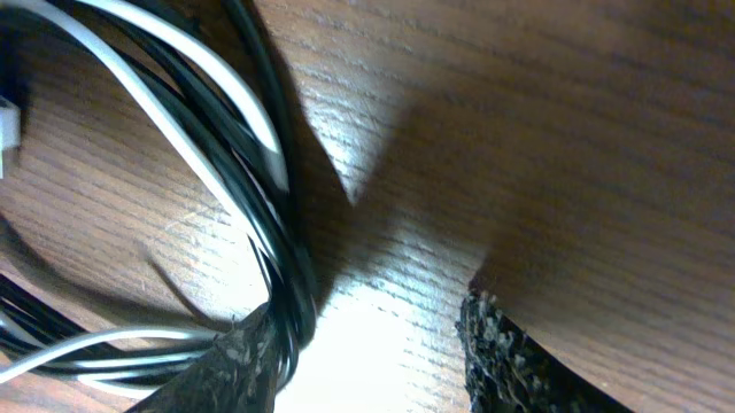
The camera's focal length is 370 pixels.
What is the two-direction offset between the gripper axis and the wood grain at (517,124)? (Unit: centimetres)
3.2 centimetres to the right; 5.4 centimetres up.
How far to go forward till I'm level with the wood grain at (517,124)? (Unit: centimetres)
0.6 centimetres.
